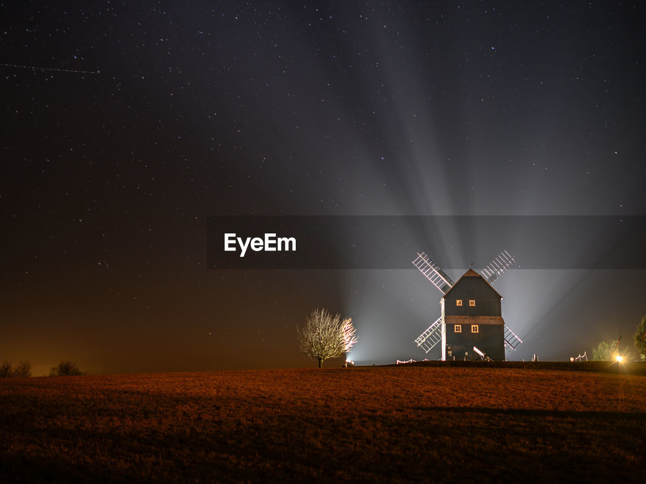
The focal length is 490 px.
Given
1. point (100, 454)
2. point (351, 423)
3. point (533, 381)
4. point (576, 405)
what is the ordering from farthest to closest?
1. point (533, 381)
2. point (576, 405)
3. point (351, 423)
4. point (100, 454)

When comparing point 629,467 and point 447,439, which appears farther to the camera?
point 447,439

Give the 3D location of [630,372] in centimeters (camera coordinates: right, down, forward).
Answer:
(2052, 876, 3325)

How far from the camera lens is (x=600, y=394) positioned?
23475 mm

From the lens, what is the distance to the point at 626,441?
47.5ft

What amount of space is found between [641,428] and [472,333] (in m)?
36.1

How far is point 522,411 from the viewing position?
62.2ft

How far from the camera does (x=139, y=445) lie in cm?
1419

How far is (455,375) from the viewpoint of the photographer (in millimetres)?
32585

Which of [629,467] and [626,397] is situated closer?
[629,467]

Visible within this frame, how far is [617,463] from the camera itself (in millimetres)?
12435

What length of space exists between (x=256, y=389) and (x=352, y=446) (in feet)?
42.7

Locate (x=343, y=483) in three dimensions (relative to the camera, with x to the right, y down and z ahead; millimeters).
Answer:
(467, 5469, 11167)

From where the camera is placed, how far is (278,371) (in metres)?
39.5

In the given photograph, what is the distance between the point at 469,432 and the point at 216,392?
13985 mm

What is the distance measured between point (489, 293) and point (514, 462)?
42.5 m

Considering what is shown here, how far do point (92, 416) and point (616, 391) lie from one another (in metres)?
23.7

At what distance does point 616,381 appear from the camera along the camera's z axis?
28.7 m

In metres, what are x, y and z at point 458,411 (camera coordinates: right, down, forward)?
(5.20, 6.55, 19.12)

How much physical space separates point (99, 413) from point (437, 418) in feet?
41.7

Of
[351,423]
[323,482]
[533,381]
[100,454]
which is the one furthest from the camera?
[533,381]

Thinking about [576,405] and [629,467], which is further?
[576,405]

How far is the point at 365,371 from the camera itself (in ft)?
123
